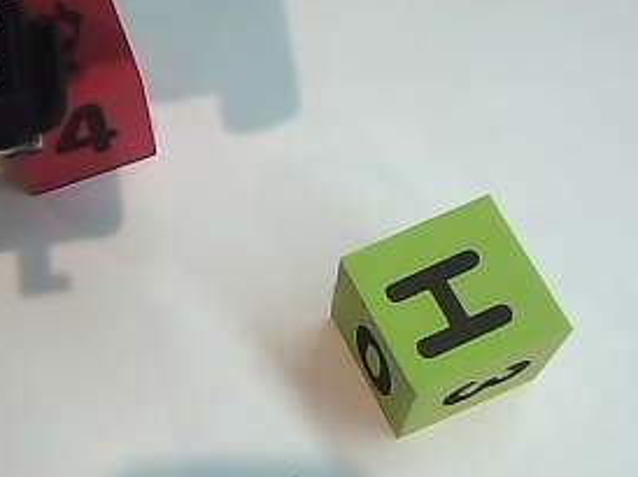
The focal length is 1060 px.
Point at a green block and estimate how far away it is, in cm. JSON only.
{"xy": [448, 319], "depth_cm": 31.7}
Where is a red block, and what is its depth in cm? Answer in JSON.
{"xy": [103, 133], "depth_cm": 37.4}
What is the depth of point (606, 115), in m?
0.39
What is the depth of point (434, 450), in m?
0.35
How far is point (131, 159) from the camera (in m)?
0.39
